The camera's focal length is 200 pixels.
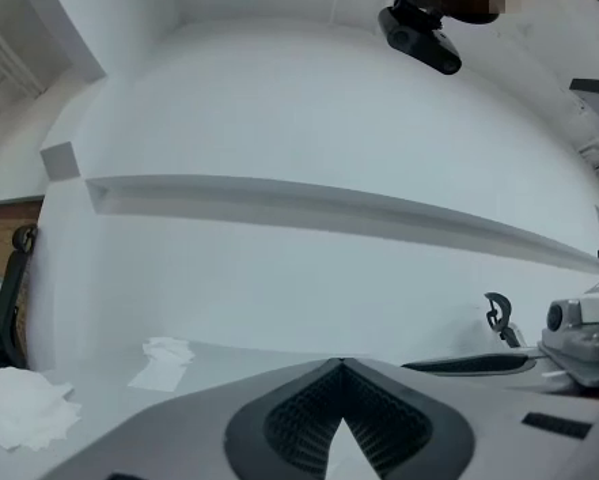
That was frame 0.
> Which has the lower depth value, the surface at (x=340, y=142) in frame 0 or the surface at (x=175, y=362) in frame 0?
The surface at (x=175, y=362) in frame 0
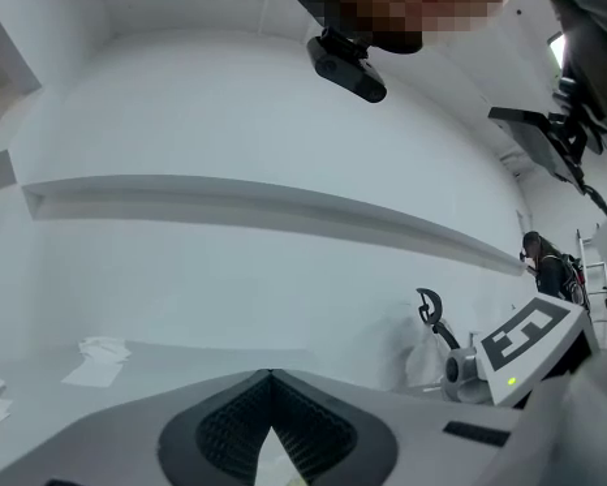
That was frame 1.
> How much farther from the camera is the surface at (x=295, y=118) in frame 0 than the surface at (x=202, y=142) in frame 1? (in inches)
6.3 in
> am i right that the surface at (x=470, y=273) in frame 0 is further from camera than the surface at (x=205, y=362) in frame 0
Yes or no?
Yes
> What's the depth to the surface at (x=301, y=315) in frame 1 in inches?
36.3 in
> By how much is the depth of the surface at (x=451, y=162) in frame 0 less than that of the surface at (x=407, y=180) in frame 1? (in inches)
11.2 in
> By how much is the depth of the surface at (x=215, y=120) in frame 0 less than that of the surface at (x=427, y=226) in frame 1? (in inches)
11.3 in
